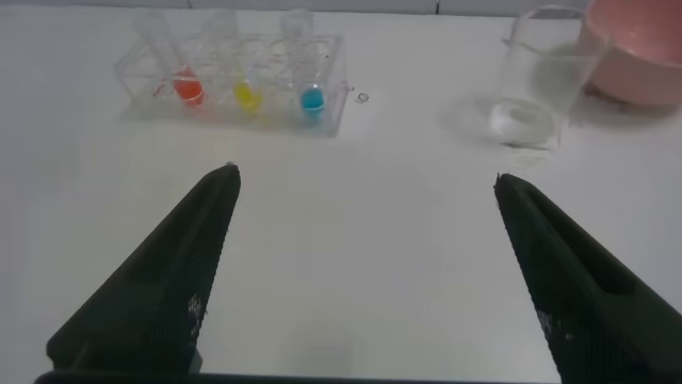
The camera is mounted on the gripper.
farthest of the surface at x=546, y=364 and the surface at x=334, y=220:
the surface at x=334, y=220
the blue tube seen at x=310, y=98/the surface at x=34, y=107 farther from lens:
the surface at x=34, y=107
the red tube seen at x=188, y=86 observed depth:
40 centimeters
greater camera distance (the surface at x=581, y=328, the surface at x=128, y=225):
the surface at x=128, y=225
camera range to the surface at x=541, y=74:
30 centimeters
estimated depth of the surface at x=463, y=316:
27 centimeters
